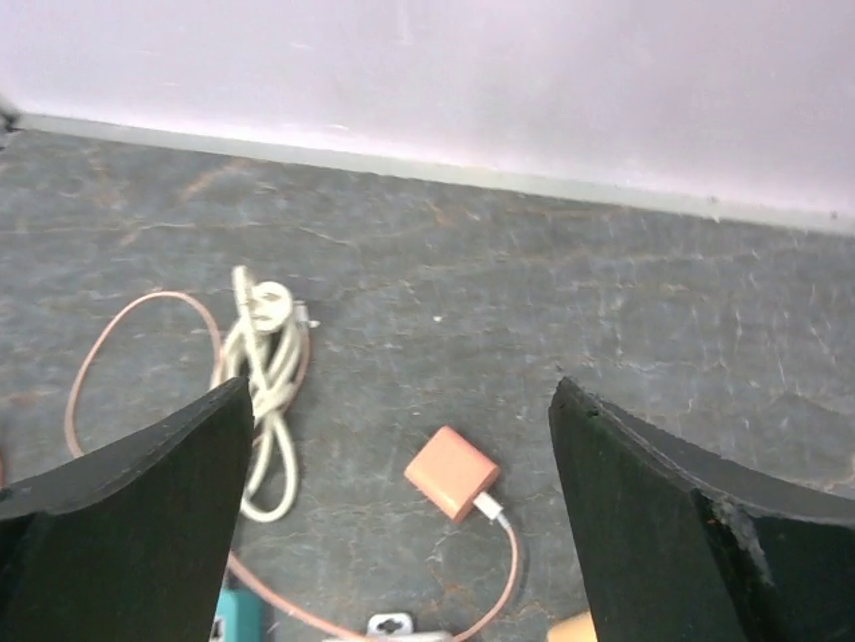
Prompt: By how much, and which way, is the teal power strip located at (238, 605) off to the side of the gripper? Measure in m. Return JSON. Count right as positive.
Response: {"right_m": -0.099}

